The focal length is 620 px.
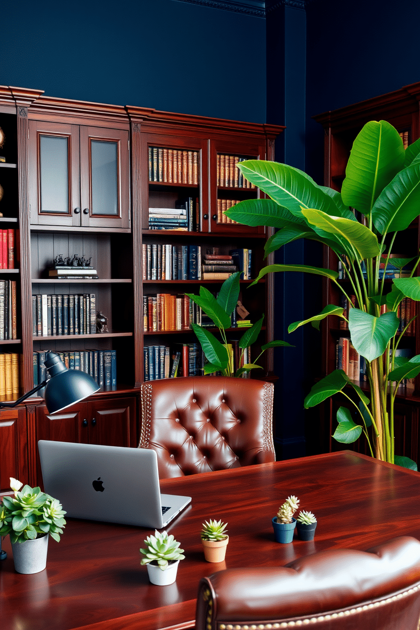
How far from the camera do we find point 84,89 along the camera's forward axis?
3960 millimetres

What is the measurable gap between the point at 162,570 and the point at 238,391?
120cm

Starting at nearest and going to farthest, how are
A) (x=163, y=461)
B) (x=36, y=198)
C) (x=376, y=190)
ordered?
(x=163, y=461) → (x=376, y=190) → (x=36, y=198)

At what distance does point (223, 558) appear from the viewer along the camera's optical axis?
1.39 m

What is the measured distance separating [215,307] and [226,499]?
1.97 m

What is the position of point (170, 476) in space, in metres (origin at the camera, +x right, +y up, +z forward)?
(-0.14, -0.60, 2.31)

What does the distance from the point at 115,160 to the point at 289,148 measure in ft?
4.52

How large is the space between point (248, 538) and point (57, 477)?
51 centimetres

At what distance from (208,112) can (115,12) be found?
87 centimetres

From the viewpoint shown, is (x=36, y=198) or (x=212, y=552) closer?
(x=212, y=552)

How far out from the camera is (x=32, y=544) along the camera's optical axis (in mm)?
1332

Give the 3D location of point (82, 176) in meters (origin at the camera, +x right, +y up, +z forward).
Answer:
(-0.73, 0.79, 3.56)

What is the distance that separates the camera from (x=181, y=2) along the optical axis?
4273 millimetres

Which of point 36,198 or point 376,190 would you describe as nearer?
point 376,190

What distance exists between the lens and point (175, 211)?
3922mm

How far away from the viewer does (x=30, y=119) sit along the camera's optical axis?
3.43m

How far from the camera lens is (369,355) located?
95.5 inches

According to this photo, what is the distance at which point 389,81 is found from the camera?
12.7 ft

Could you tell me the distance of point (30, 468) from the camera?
11.3 feet

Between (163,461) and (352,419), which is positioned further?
(352,419)

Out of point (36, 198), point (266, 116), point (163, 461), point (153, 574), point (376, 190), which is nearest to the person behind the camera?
point (153, 574)

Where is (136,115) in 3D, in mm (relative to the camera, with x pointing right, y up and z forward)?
(-430, 1171, 3671)

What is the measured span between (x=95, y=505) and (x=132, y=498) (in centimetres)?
12
